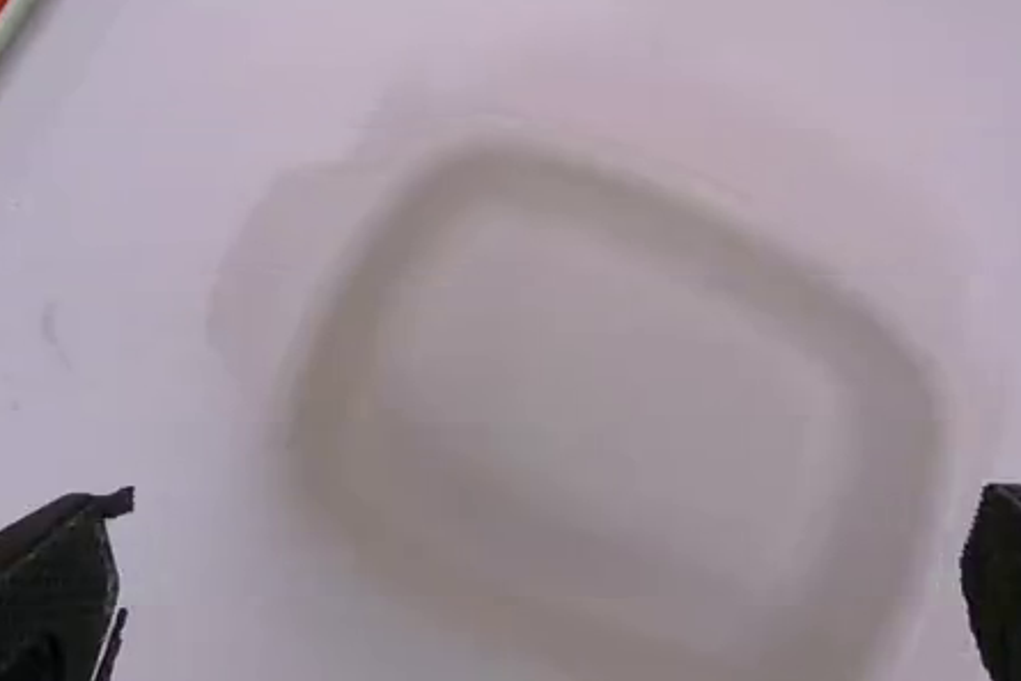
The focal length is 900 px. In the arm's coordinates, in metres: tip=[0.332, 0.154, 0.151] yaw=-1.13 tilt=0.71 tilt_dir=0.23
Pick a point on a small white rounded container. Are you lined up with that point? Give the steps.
Small white rounded container: pixel (606, 409)
Spot straight below the gripper: (440, 468)
Offset right in the image ≈ 0.052 m
Offset up in the image ≈ 0.019 m
Image right, in the arm's axes = (cos(yaw), sin(yaw)) = (cos(-1.13), sin(-1.13)) = (0.427, -0.904)
Image up, in the arm's axes = (-sin(yaw), cos(yaw)) = (0.904, 0.427)
Move = offset right × image right + offset up × image up = 0.052 × (0.427, -0.904) + 0.019 × (0.904, 0.427) = (0.039, -0.039) m
Goal = tip + move = (0.332, 0.154) + (0.039, -0.039) = (0.371, 0.115) m
Length of the move = √(0.039² + (-0.039)²) = 0.055 m
Lined up (within 0.02 m)? 0.055 ≥ 0.02, so no
